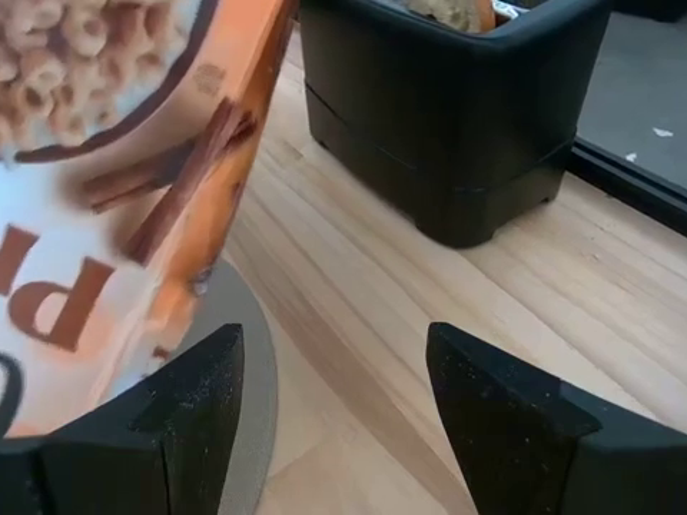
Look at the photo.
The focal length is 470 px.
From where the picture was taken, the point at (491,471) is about 81 mm away.
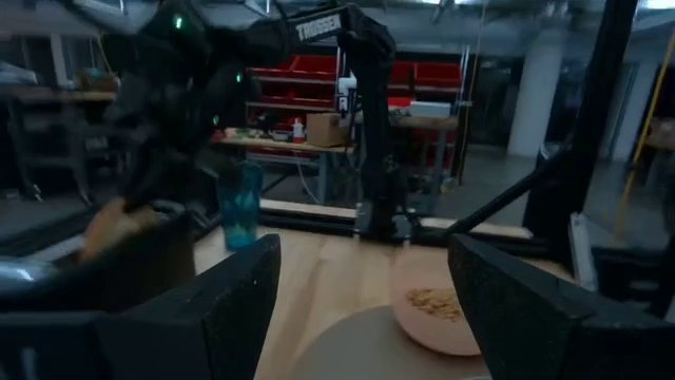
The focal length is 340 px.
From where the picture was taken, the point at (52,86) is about 3225 mm away.
